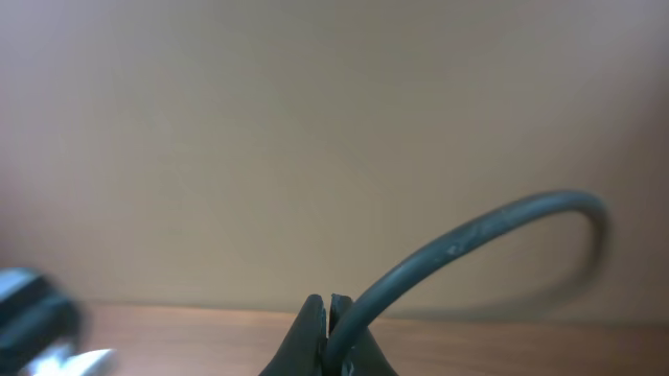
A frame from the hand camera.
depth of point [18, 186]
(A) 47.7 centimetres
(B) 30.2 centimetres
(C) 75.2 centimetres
C
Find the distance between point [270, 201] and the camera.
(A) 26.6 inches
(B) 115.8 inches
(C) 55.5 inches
A
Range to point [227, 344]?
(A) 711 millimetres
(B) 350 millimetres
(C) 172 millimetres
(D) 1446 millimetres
A
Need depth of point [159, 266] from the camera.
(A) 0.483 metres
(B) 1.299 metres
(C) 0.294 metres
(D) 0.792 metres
D
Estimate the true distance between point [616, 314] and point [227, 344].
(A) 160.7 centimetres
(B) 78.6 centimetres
B
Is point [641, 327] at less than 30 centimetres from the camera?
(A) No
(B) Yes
A
